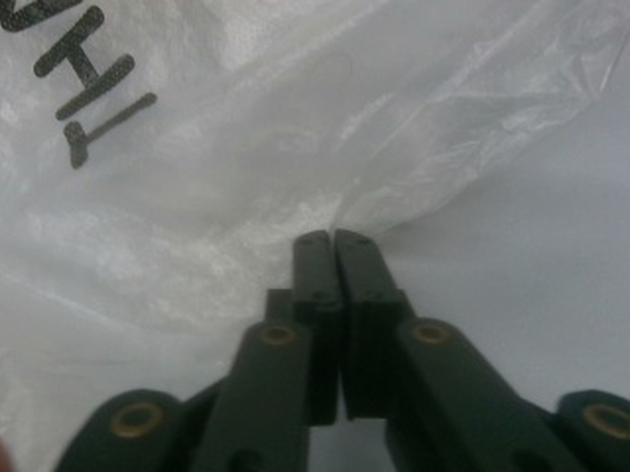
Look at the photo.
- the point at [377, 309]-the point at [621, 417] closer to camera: point at [621, 417]
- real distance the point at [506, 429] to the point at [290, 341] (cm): 3.2
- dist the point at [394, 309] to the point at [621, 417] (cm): 3.4
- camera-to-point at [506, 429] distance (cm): 5.2
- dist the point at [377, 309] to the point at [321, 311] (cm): 1.0
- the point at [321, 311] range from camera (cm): 7.9
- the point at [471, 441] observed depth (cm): 5.1
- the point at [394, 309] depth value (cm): 7.8
